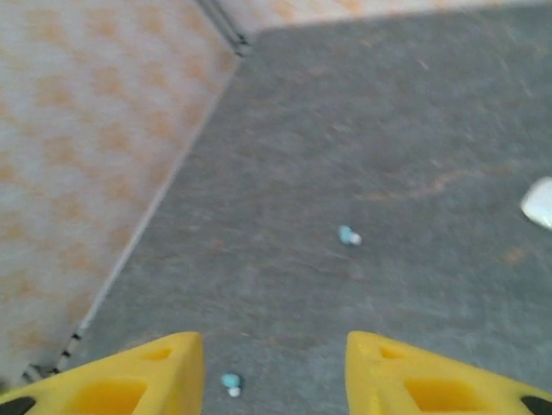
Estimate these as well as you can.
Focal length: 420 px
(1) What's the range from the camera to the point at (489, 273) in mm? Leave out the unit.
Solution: 410
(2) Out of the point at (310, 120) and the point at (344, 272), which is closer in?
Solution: point at (344, 272)
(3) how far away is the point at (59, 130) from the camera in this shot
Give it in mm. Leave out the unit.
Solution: 670
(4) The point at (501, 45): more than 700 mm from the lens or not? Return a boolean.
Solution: false
